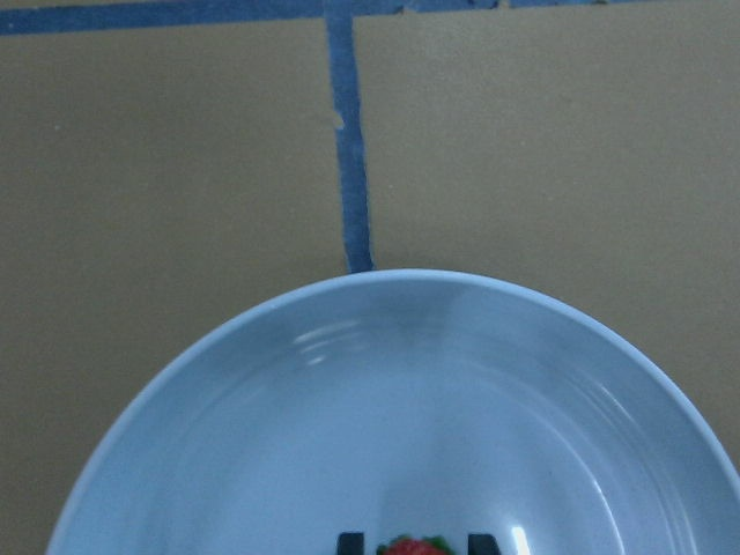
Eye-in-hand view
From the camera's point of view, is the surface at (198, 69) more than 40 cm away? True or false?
false
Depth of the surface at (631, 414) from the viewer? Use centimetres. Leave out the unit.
17.1
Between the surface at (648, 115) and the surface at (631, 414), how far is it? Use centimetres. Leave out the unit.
10.7
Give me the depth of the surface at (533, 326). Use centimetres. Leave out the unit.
17.1
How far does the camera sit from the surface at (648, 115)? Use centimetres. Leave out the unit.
19.4
